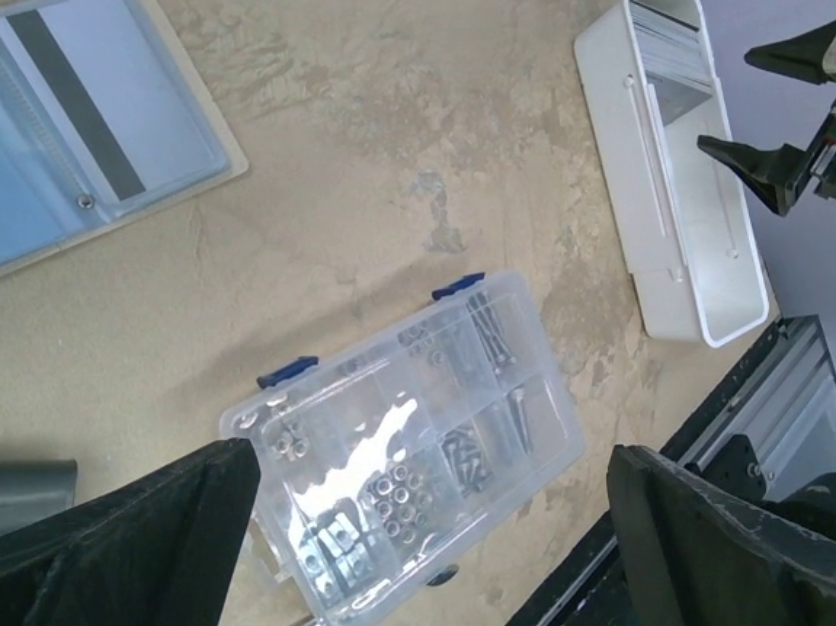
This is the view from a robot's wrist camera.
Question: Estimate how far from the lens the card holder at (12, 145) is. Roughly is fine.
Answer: approximately 27 centimetres

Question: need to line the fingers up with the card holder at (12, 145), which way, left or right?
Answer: left

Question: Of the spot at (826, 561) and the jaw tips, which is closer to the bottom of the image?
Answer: the spot at (826, 561)

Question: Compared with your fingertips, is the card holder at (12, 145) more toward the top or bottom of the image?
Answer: top

